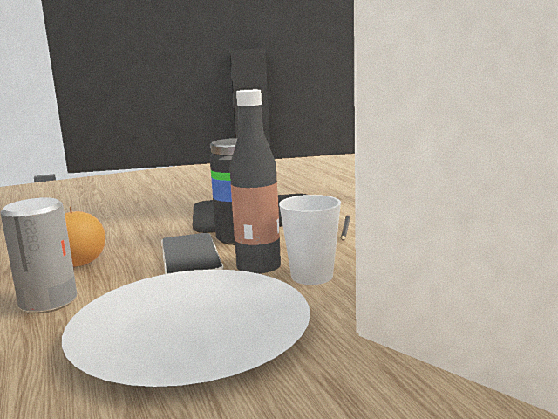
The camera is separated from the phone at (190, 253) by 78cm.
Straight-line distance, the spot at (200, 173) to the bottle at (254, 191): 66cm.
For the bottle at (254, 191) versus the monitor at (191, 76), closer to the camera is the bottle.
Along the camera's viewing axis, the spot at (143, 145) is 92cm out.
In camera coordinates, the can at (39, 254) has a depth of 62cm.
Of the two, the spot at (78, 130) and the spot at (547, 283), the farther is the spot at (78, 130).
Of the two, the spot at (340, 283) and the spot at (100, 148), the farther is the spot at (100, 148).
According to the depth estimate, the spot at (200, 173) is 133cm from the camera.
